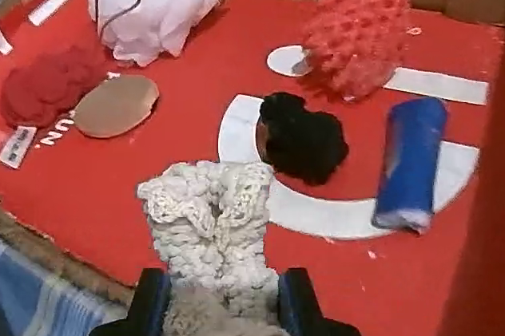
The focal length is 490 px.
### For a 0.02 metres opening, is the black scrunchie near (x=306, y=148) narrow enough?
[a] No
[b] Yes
a

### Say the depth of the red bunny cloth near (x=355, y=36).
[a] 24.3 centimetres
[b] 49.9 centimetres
a

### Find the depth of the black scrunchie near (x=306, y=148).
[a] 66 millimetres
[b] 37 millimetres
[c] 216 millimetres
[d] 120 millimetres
c

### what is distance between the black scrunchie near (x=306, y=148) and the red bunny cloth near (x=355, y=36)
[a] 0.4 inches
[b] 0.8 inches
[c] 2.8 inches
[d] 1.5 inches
c

